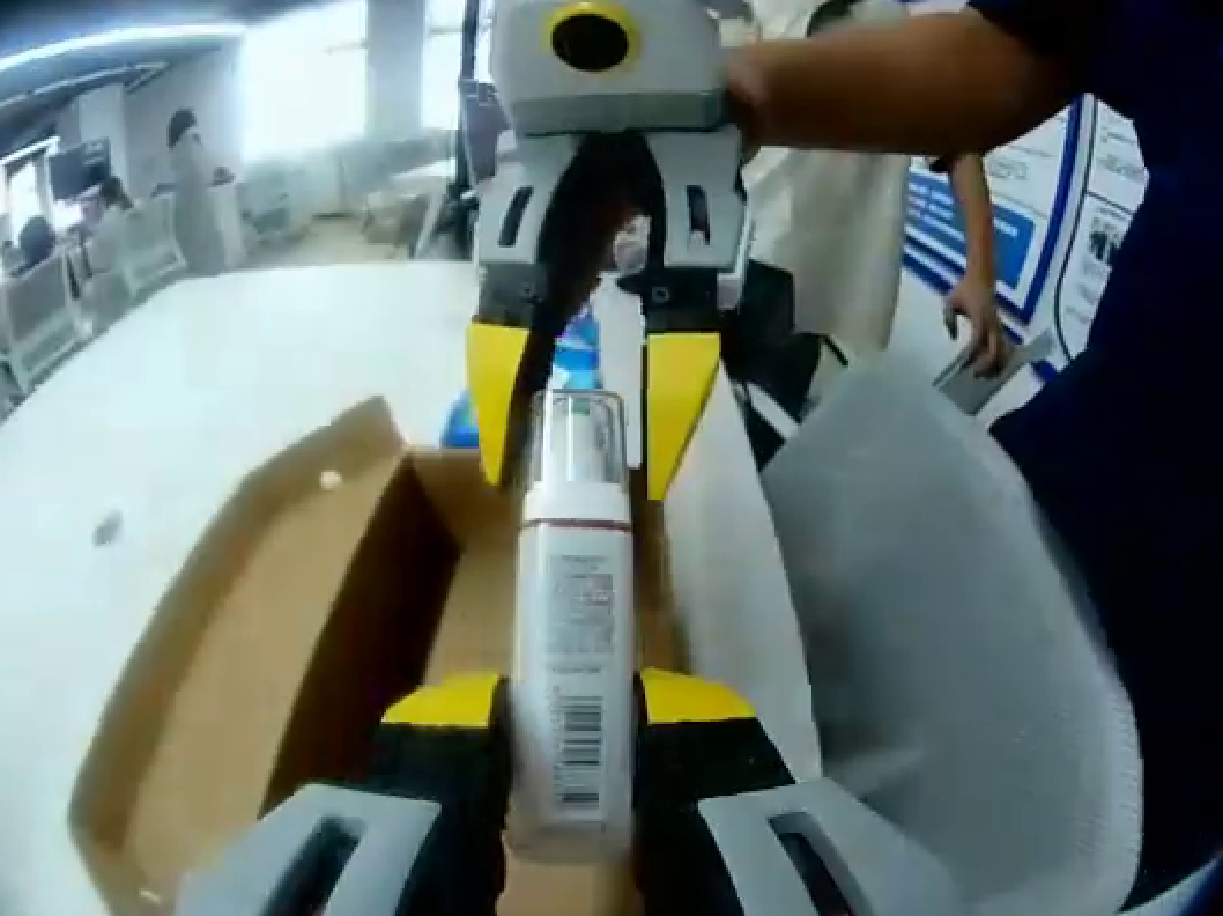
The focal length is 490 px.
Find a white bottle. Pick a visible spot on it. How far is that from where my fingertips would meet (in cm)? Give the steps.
Where the fingertips would meet: at (561, 646), depth: about 12.4 cm
White bottle: at (572, 648), depth: about 10.0 cm
Forward = object depth - fingertip depth = 10.0 - 12.4 = -2.4 cm
Right of the fingertips: about 0.3 cm
Down from the fingertips: about -0.9 cm
Total distance = sqrt(forward^2 + right^2 + down^2) = sqrt((-2.4)^2 + 0.3^2 + (-0.9)^2) = 2.6 cm
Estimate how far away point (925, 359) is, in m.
1.61
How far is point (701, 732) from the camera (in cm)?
7.7
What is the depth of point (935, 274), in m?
1.46
